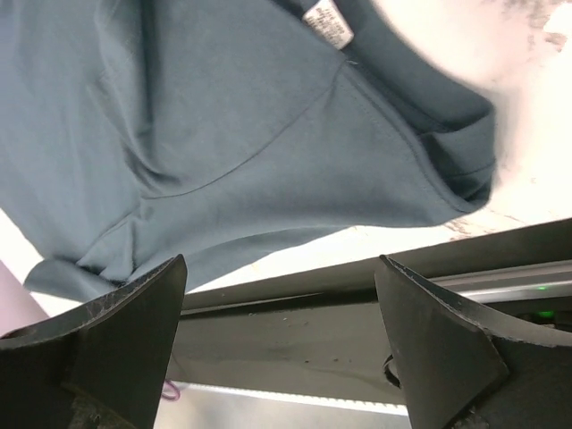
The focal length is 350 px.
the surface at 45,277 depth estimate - 50.4 cm
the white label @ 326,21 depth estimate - 18.4 cm
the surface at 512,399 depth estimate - 6.1 cm
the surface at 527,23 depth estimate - 14.7 cm
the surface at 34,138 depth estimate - 39.7 cm
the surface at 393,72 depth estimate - 18.1 cm
